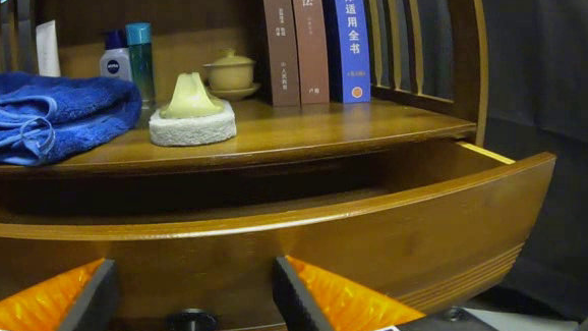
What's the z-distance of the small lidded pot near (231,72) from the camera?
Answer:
Estimated at 43.4 cm.
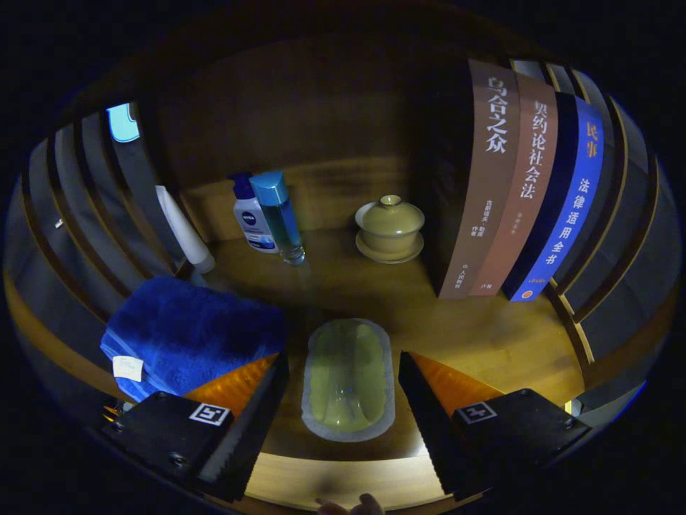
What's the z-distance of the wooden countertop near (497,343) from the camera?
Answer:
Estimated at 17.9 cm.
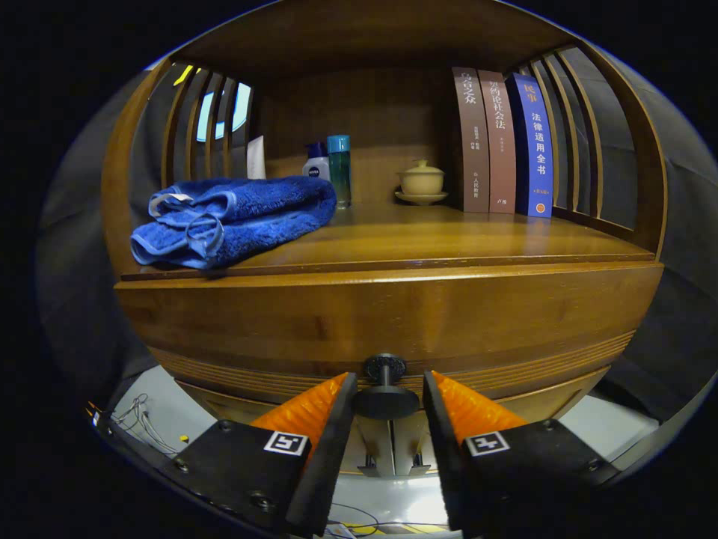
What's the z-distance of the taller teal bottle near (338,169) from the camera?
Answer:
Estimated at 35.4 cm.
